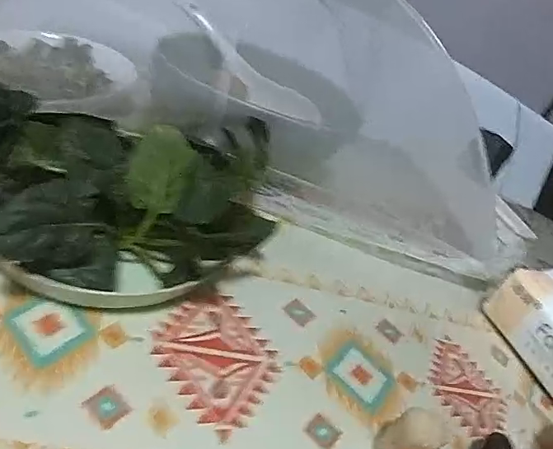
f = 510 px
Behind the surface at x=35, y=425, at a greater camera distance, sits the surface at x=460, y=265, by 23.2 cm.
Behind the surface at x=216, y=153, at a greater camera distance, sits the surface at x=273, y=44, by 14.1 cm.
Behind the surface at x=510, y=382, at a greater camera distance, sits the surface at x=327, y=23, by 7.6 cm.
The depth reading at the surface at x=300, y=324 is 31.3 cm.
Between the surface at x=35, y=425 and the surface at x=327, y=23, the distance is 39.0 cm.
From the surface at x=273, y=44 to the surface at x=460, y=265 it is 25.9 cm.
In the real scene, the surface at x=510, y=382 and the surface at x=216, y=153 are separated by 28.0 cm, point to point.
